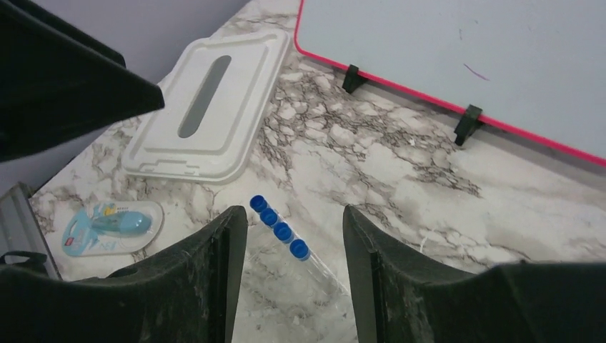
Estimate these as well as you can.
[INFO] true distance point (299, 27) to point (141, 92): 33.7 cm
[INFO] point (436, 176) depth (from camera): 31.7 cm
[INFO] farther of point (297, 251) and point (113, 166): point (113, 166)
[INFO] depth to point (133, 274): 7.0 cm
[INFO] measured depth of point (141, 92): 16.9 cm
[INFO] which nearer point (299, 27) vs point (343, 156): point (343, 156)
